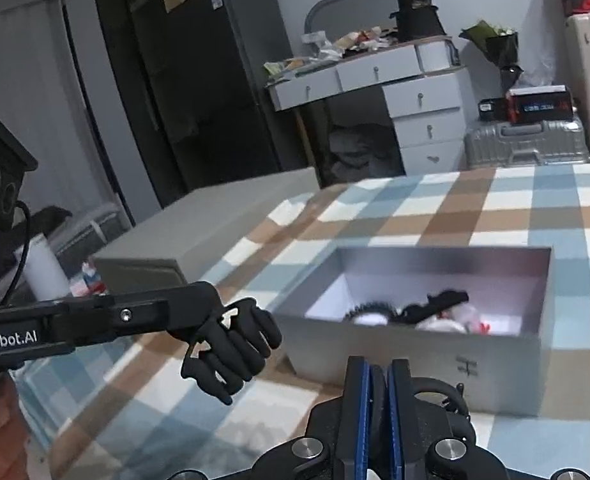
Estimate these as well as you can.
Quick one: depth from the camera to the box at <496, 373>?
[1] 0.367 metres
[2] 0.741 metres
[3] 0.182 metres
[3]
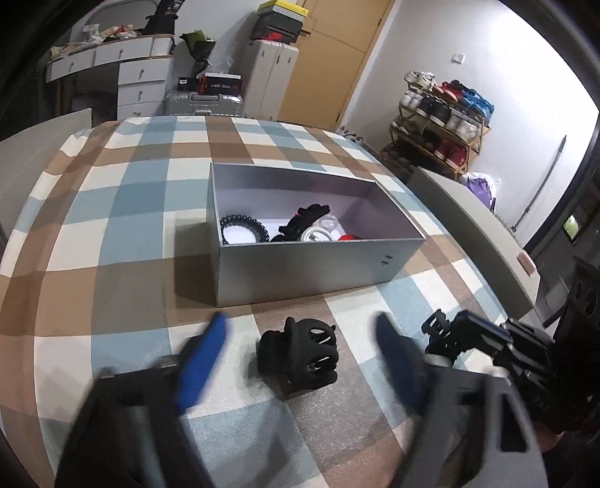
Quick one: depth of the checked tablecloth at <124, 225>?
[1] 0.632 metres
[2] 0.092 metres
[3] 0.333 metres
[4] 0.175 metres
[4]
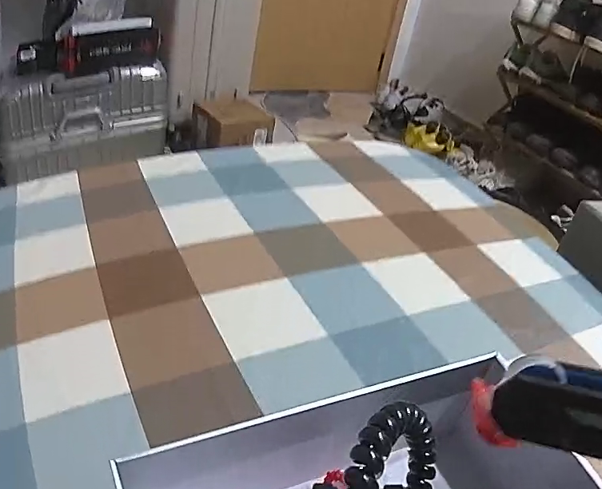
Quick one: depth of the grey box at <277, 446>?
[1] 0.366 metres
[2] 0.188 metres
[2]
